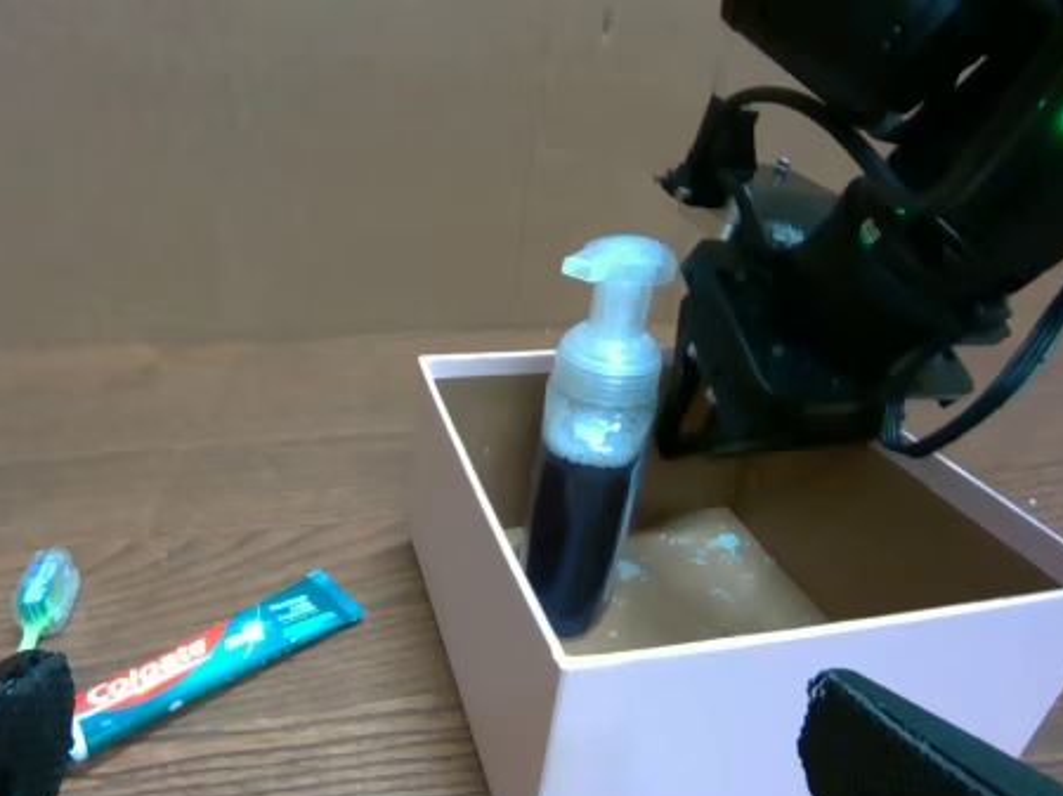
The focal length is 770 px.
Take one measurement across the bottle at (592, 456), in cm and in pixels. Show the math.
Physical span ~ 17.1 cm
Opposite edges: (566, 637), (624, 237)
Apparent span = sqrt((624 - 566)**2 + (637 - 237)**2) = 404 px
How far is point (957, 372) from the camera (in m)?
0.27
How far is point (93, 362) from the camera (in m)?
0.56
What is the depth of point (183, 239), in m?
0.56
